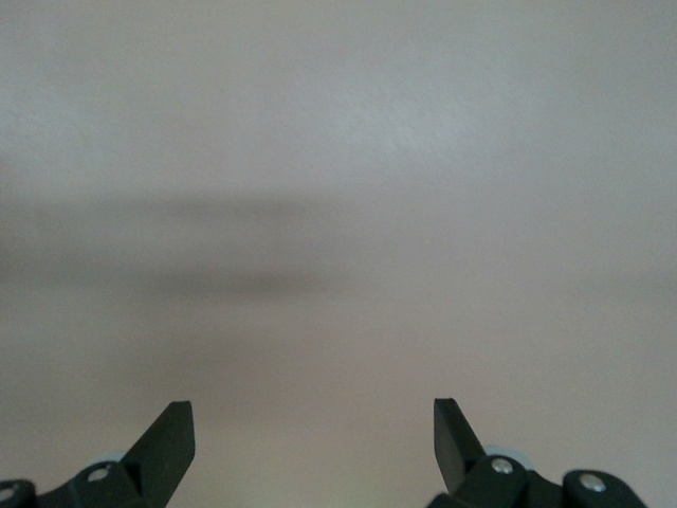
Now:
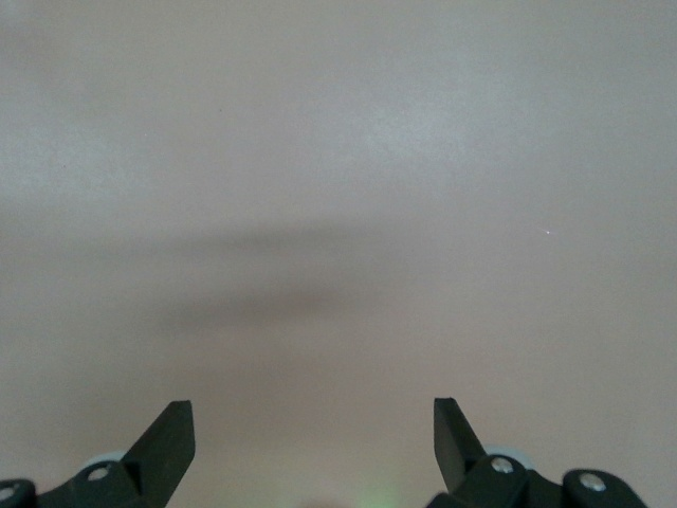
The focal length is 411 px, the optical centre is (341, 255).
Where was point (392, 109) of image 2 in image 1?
[418, 109]
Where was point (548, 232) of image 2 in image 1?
[569, 259]
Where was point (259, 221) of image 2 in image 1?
[255, 221]
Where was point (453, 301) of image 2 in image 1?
[460, 325]
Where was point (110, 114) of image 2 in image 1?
[86, 80]
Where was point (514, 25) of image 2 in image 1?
[562, 29]
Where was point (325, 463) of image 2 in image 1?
[305, 486]
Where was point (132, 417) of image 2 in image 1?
[91, 428]
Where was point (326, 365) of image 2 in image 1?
[316, 384]
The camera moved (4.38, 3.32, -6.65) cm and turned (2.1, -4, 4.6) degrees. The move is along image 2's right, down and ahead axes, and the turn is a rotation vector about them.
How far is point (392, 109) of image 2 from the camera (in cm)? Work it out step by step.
Match in image 1: (418, 109)
Lens distortion: small
Without the rotation = (418, 109) rotated by (-2.1, 4, -4.6) degrees = (435, 117)
Disparity in x = 435 − 392 = 43 px
Pixels from centre = 435 − 341 = 94 px
Depth = (focal length × move right − pixels from centre × move ahead) / disparity = (411 × 4.38 − 94 × (-6.65)) / 43 = (1800.18 − (-625.1)) / 43 = 2425.28 / 43 = 56.4 cm
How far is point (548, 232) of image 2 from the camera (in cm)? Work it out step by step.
Match in image 1: (569, 259)
Lens distortion: small
Without the rotation = (569, 259) rotated by (-2.1, 4, -4.6) degrees = (608, 254)
Disparity in x = 608 − 548 = 60 px
Pixels from centre = 608 − 341 = 267 px
Depth = (focal length × move right − pixels from centre × move ahead) / disparity = (411 × 4.38 − 267 × (-6.65)) / 60 = (1800.18 − (-1775.55)) / 60 = 3575.73 / 60 = 59.6 cm
